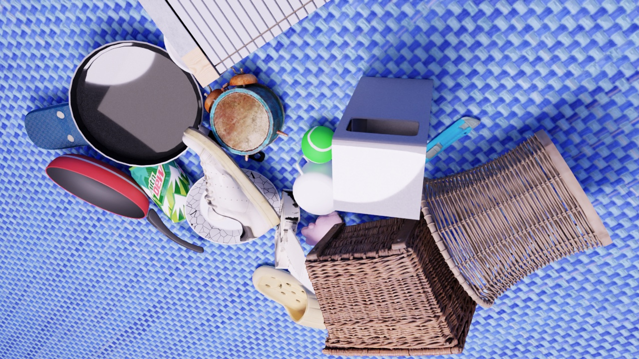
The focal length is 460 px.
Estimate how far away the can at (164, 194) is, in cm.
93.0
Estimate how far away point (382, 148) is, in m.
0.617
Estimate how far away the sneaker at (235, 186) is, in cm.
82.6
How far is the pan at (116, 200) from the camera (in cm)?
97.4
